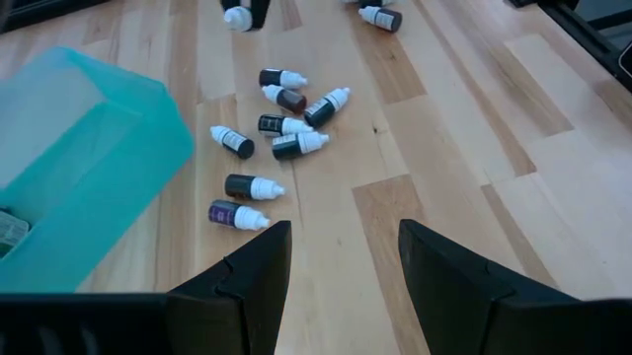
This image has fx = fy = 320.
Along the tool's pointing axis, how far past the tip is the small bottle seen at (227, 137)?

Looks like 17.9 cm.

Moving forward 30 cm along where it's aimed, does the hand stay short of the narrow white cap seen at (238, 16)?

no

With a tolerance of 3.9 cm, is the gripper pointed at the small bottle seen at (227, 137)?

no

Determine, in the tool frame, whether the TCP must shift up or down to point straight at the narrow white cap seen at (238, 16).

Move up.

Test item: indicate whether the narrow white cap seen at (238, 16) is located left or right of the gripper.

Should be left.

